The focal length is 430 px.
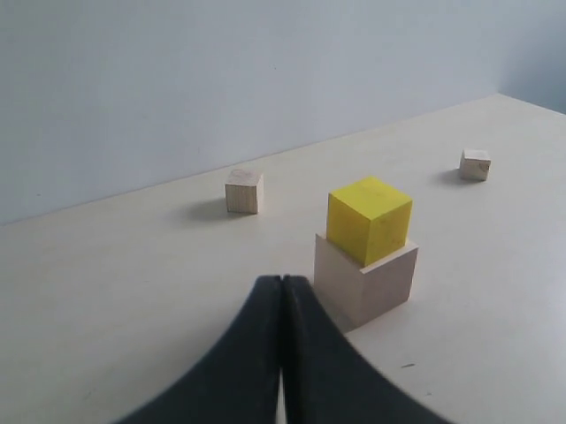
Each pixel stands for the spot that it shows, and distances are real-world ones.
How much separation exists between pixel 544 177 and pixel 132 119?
2.245ft

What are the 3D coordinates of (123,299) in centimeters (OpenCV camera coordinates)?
(-18.7, 12.7, 51.9)

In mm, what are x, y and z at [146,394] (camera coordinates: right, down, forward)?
(-126, 190, 413)

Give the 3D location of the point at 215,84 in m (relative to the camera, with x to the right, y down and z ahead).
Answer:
(-0.108, -0.177, 0.715)

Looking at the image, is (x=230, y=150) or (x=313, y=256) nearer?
(x=313, y=256)

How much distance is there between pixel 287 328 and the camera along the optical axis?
0.315 ft

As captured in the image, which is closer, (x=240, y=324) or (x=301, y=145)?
(x=240, y=324)

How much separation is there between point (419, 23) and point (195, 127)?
495 mm

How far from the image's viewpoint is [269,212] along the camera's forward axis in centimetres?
66.8

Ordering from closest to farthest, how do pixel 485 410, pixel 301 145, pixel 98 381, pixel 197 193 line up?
pixel 485 410
pixel 98 381
pixel 197 193
pixel 301 145

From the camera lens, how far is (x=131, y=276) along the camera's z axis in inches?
21.81

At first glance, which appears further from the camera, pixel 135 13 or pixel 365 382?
pixel 135 13

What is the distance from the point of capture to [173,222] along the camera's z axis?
65.2 cm

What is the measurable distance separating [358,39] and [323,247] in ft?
1.601

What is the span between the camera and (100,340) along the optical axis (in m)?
0.468

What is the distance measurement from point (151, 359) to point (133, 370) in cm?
1.9

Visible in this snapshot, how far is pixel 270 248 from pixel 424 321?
21.6cm

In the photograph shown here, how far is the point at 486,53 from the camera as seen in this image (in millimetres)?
1011

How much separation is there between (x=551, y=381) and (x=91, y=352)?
0.453 metres

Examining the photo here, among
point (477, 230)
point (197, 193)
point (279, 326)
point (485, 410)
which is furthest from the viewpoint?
point (197, 193)

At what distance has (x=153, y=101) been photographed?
2.222 feet

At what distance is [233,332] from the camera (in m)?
0.086

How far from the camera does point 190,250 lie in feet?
1.951
